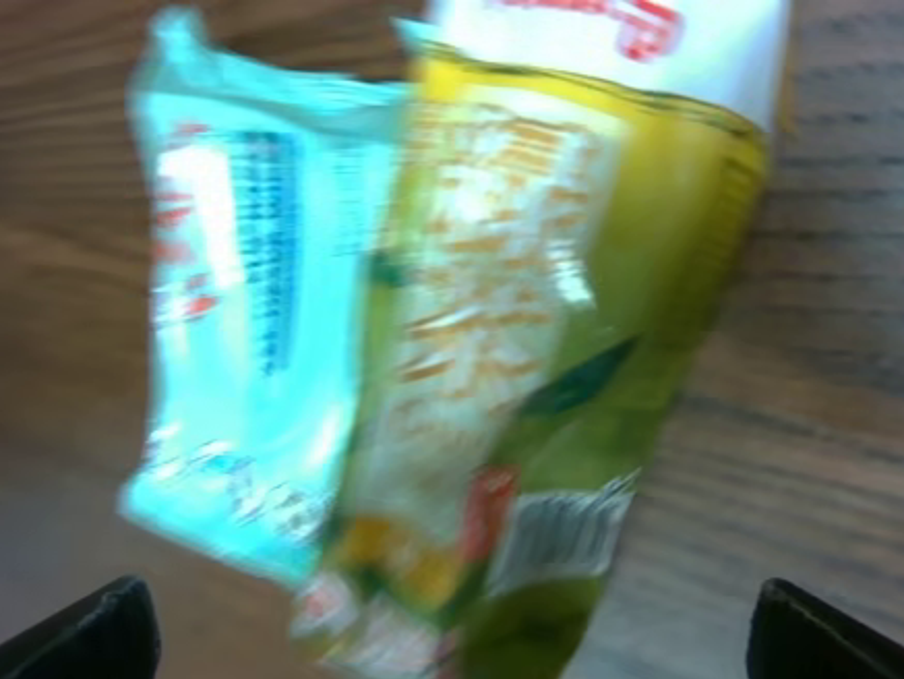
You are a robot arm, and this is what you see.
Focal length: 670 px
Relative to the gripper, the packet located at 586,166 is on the right.
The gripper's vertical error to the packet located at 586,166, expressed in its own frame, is 5.7 cm up.
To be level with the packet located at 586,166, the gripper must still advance 3.0 cm.
